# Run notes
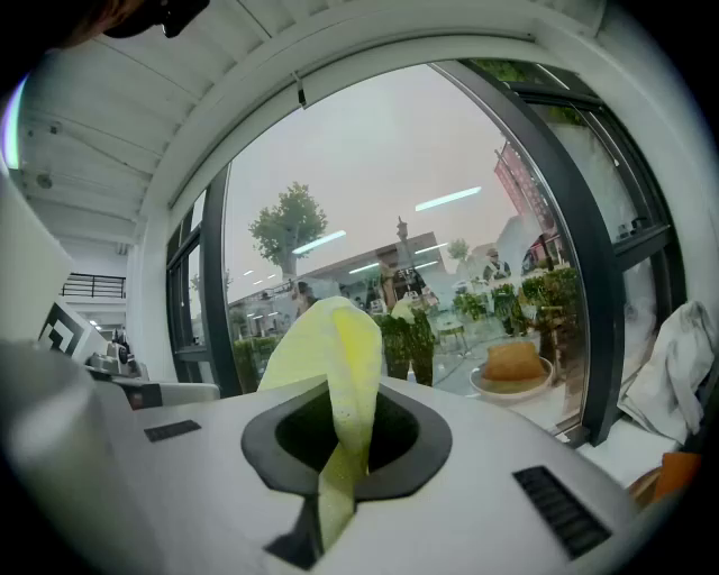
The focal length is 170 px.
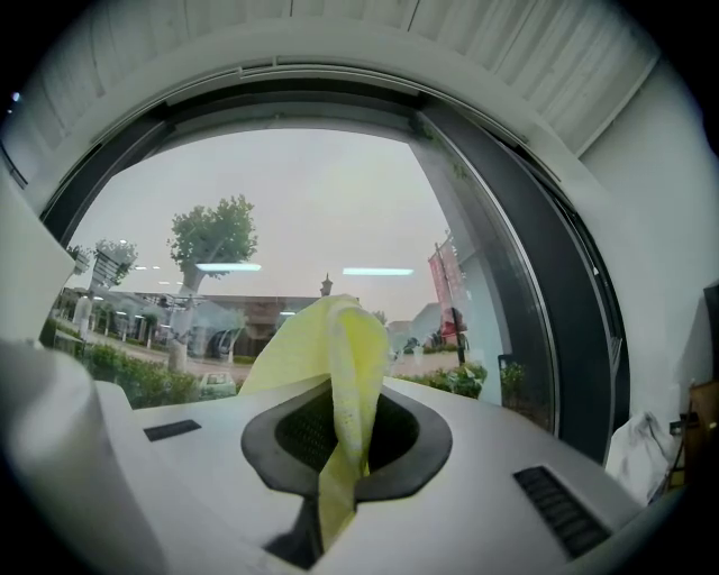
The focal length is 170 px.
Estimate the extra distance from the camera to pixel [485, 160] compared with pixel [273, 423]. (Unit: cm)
About 29.7 cm
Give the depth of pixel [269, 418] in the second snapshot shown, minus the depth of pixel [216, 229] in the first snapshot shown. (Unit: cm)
-77.7 cm
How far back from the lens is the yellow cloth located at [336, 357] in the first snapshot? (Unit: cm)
About 8.4 cm
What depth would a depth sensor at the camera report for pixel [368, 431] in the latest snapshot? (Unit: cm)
About 8.3 cm
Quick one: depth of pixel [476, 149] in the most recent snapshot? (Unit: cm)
About 39.3 cm
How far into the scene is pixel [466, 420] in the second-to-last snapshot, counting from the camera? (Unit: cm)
About 6.9 cm
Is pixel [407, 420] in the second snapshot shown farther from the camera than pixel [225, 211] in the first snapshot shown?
No
